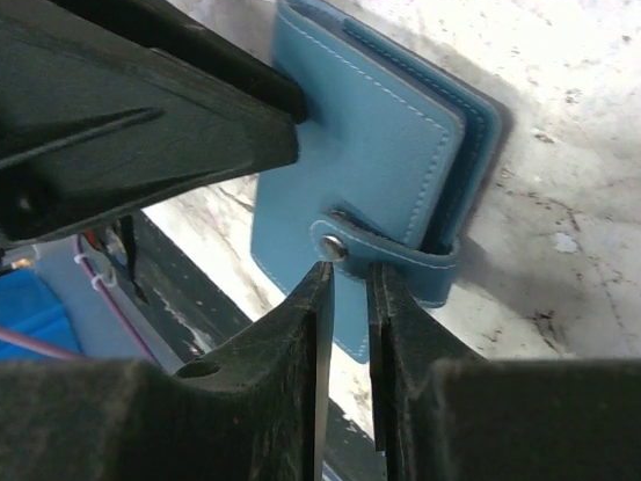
The card holder near (372, 154) — how far ahead of the fingertips along the approach axis? Reply in plain English. -> Along where the gripper points, the separation between its tips and the card holder near (372, 154) is 0.7 inches.
